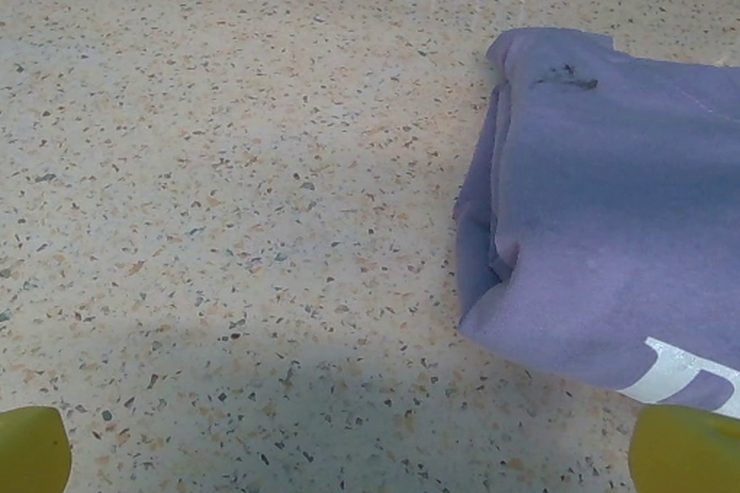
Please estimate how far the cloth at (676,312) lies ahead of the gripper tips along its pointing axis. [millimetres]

The cloth is 51mm ahead.

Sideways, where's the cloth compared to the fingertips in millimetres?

84mm right, more or less.

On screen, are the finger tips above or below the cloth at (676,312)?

In the frame, the finger tips are below the cloth at (676,312).

